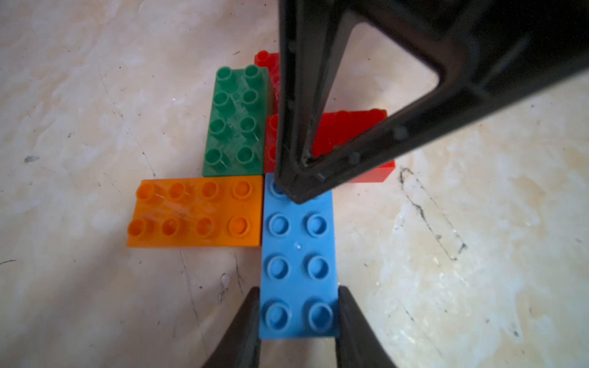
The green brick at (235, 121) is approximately 30 millimeters in width.
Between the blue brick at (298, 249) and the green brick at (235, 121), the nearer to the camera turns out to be the blue brick.
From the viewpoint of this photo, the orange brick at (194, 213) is 96 millimeters away.
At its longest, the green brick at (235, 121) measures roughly 59 millimeters.
